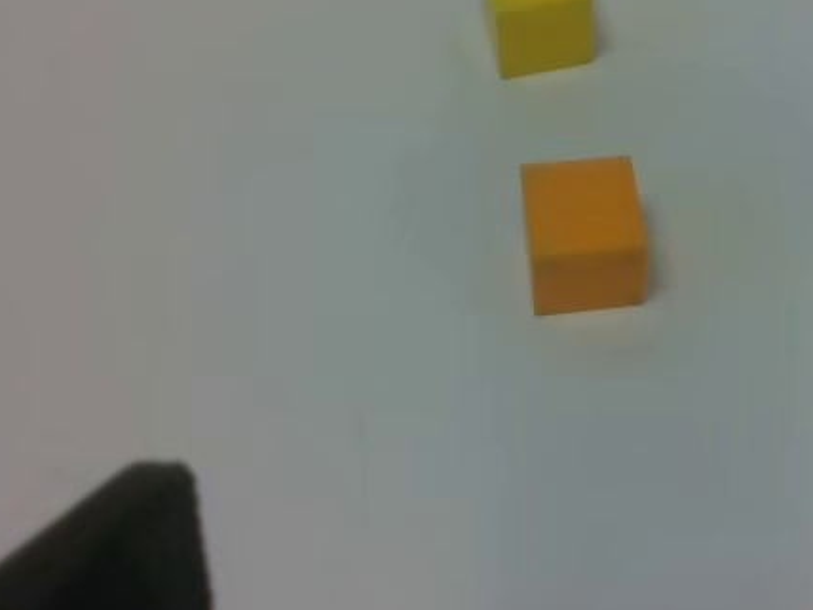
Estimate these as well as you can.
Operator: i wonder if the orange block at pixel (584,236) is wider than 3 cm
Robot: Yep
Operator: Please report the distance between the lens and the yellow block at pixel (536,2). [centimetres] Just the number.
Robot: 46.0
